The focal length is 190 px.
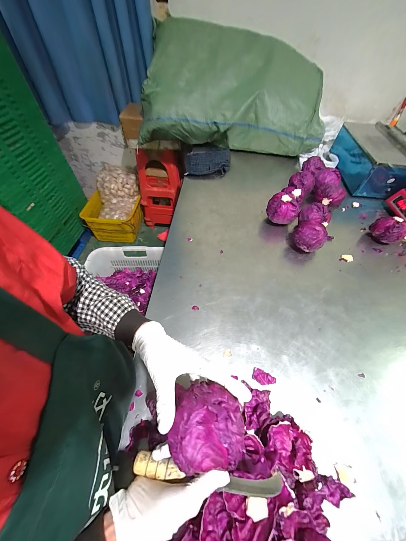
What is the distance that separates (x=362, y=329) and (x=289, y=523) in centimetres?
46.7

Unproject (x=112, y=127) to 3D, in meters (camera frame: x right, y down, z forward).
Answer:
(-0.718, -1.134, 1.539)

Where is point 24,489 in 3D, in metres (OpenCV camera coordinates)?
(-0.138, 0.168, 0.149)

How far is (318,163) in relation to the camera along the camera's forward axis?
94.5cm

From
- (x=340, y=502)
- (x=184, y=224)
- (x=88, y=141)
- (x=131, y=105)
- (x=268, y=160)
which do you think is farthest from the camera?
(x=88, y=141)

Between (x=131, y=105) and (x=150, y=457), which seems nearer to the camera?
(x=150, y=457)

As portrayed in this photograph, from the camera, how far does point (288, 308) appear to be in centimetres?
59.7

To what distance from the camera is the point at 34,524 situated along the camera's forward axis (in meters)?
0.154

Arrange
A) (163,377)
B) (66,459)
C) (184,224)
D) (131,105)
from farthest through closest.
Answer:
(131,105) > (184,224) > (163,377) > (66,459)

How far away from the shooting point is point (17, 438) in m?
0.151

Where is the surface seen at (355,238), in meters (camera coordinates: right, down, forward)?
(0.606, -0.126, 0.771)

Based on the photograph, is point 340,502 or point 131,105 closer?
point 340,502

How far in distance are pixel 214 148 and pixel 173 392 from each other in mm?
1334

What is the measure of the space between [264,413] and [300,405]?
0.324 feet

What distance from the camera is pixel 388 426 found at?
42.6 centimetres

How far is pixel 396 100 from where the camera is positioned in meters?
1.228

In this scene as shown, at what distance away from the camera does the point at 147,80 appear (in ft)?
3.441

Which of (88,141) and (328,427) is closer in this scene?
(328,427)

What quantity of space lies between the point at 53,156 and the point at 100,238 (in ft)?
2.119

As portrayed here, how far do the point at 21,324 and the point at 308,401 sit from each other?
0.553 m

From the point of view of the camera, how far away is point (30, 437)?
159 millimetres

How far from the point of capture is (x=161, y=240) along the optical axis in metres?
1.796

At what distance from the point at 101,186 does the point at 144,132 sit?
0.768 m
